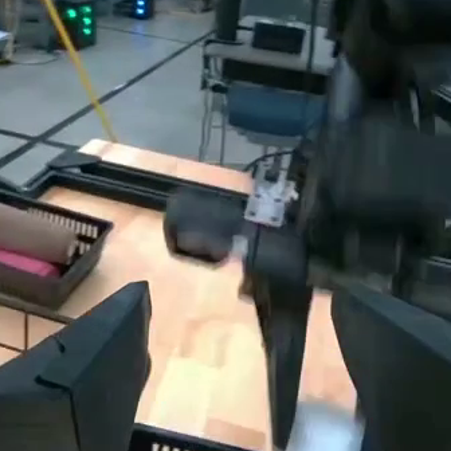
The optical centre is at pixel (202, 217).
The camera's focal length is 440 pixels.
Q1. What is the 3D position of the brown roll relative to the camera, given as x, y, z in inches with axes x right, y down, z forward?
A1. (-7.5, 0.4, 16.4)

